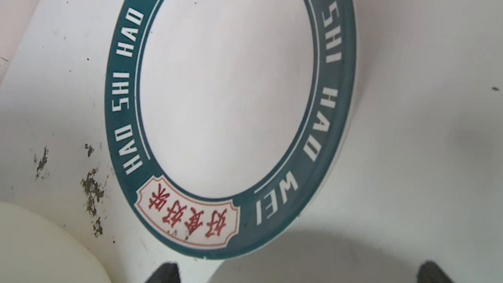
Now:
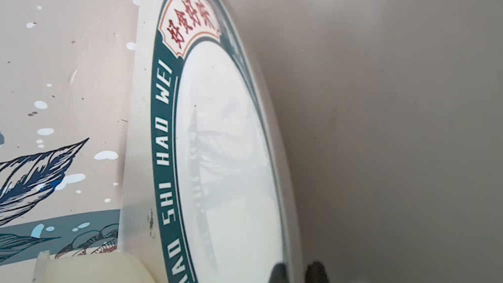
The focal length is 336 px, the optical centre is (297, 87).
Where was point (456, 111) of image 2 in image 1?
[396, 8]
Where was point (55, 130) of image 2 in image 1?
out of view
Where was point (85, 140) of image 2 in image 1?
out of view
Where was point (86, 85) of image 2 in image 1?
out of view
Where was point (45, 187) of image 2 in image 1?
out of view
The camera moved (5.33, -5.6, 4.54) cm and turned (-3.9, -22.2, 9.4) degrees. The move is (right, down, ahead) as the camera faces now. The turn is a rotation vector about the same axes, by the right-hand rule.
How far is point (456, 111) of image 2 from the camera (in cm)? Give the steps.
Match in image 1: (396, 8)
Lens distortion: small, but non-square pixels can throw off triangulation
Depth ≈ 7.0 cm
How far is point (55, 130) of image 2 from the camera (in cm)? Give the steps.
Match in image 1: out of view, so can't triangulate
Depth ≈ 39.6 cm
